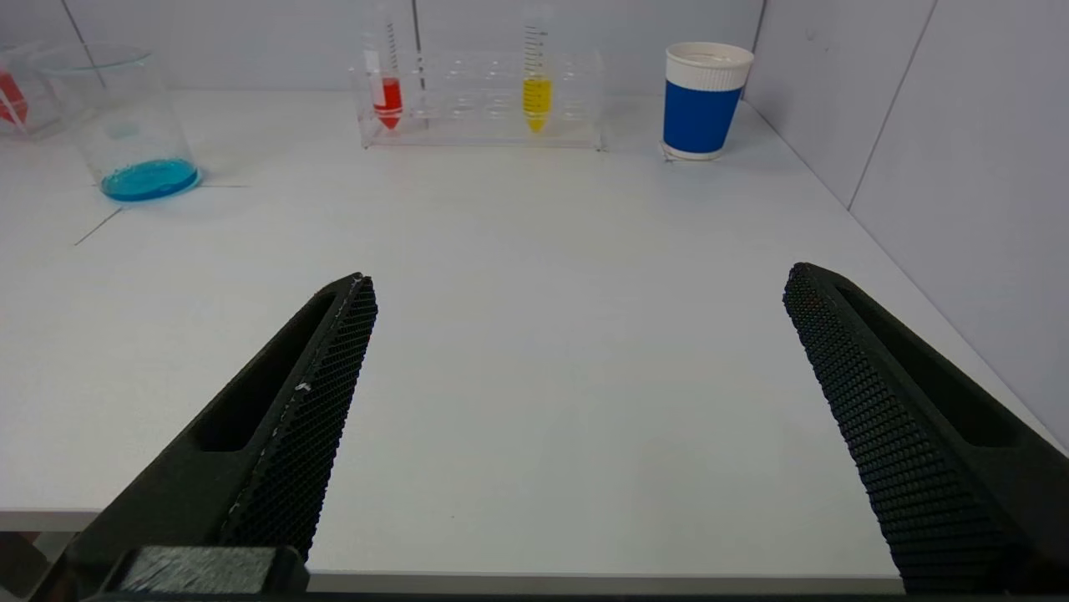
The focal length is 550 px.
Prompt: Is the blue-and-white paper cup located at (706, 72)'s width under 4 centimetres? Return a boolean.
Response: False

